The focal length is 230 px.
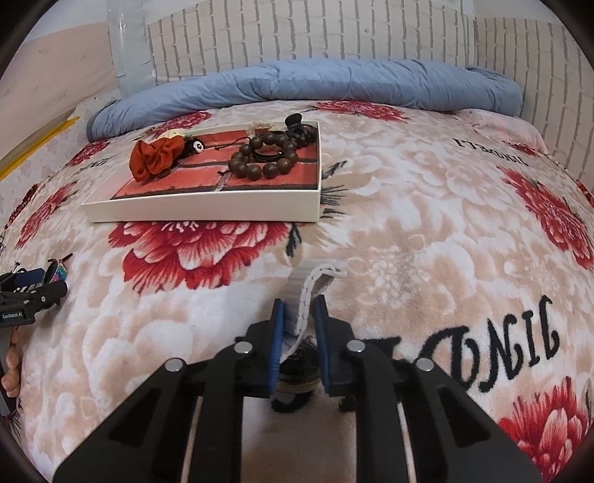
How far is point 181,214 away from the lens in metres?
0.213

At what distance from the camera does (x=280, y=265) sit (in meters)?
0.179

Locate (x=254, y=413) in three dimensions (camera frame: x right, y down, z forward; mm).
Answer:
(-24, 93, 99)

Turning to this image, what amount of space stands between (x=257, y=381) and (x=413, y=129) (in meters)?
0.531

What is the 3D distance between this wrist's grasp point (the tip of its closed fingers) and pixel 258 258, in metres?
0.071

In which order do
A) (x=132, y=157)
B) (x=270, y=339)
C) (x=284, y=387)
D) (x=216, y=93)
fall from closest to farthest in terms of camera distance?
(x=270, y=339)
(x=284, y=387)
(x=132, y=157)
(x=216, y=93)

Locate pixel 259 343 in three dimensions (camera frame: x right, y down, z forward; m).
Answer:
(-0.015, 0.039, 0.082)

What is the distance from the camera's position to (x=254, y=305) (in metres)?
0.154

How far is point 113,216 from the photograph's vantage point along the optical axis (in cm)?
22.0

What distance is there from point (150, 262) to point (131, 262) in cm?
2.6

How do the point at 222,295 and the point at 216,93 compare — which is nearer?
the point at 222,295

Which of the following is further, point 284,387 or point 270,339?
point 284,387

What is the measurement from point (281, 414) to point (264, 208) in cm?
16.1

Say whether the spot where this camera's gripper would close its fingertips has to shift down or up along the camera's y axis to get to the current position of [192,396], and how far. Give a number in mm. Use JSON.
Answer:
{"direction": "down", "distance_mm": 17}

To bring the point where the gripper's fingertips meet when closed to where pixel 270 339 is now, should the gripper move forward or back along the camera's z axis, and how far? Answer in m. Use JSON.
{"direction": "back", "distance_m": 0.045}

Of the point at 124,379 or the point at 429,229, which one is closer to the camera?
the point at 124,379

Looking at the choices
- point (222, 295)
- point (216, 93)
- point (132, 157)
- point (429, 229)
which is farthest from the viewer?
point (216, 93)

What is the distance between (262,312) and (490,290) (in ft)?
0.597

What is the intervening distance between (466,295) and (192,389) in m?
0.179

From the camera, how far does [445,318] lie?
0.126m

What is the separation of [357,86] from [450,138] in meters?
0.372

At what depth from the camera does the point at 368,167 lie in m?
0.280

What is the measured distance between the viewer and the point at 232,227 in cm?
21.6

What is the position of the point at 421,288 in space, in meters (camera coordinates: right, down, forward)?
(0.090, 0.033, 0.147)

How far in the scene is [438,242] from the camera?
176 mm

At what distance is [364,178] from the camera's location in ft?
0.856

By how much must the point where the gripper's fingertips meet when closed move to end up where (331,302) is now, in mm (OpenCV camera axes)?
(22, 4, 23)
